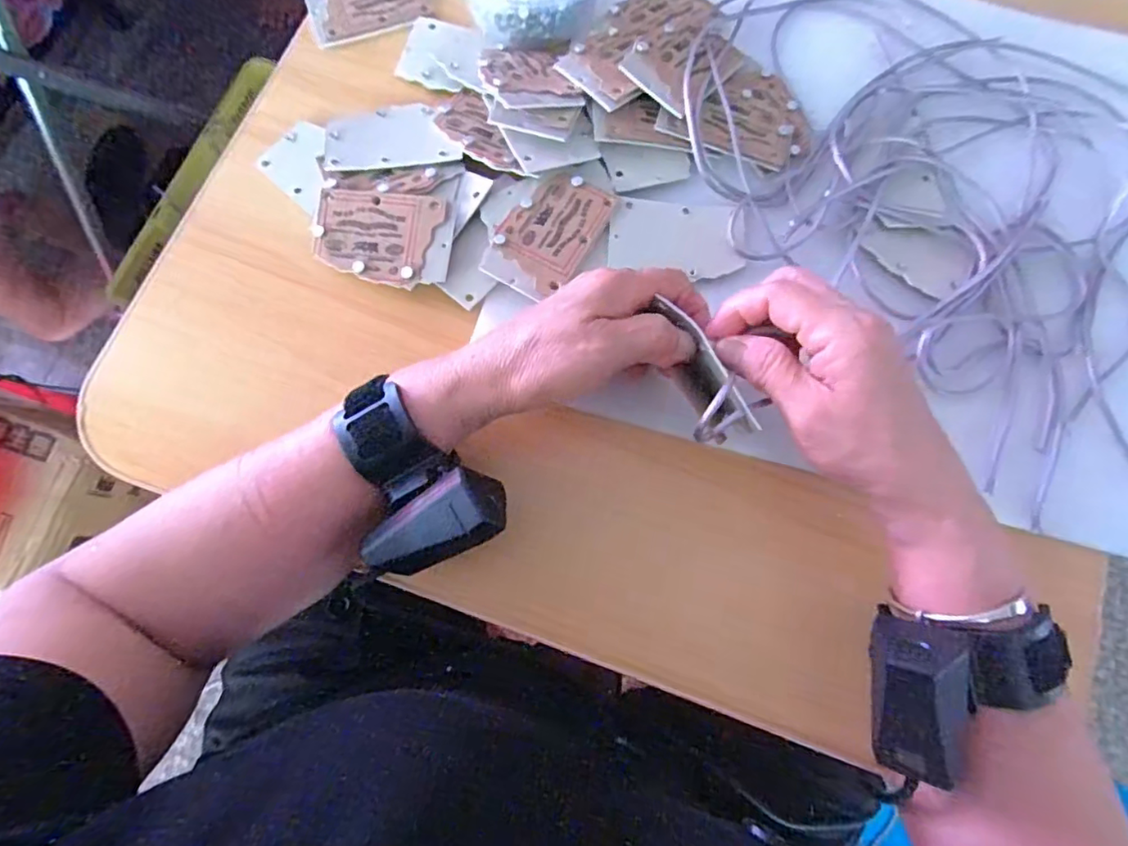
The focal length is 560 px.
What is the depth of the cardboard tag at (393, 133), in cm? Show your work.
Edges: (323, 157), (459, 145)
Actual span ≈ 8.8 cm
Apparent span = √((459 − 323)² + (157 − 145)²) = 137 px
Depth = focal length × actual span ÷ apparent span = 560 × 8.8 ÷ 137 = 36.0 cm
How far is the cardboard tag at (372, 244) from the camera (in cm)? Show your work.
Edges: (315, 216), (451, 216)
Actual span ≈ 8.2 cm
Apparent span = 451 − 315 = 136 px
Depth = focal length × actual span ÷ apparent span = 560 × 8.2 ÷ 136 = 33.8 cm
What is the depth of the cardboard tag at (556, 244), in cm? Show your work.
Edges: (580, 177), (518, 292)
Actual span ≈ 7.9 cm
Apparent span = √((580 − 518)² + (292 − 177)²) = 131 px
Depth = focal length × actual span ÷ apparent span = 560 × 7.9 ÷ 131 = 33.8 cm
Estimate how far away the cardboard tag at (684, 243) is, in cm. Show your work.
Edges: (607, 250), (745, 263)
Actual span ≈ 8.6 cm
Apparent span = √((745 − 607)² + (263 − 250)²) = 139 px
Depth = focal length × actual span ÷ apparent span = 560 × 8.6 ÷ 139 = 34.6 cm
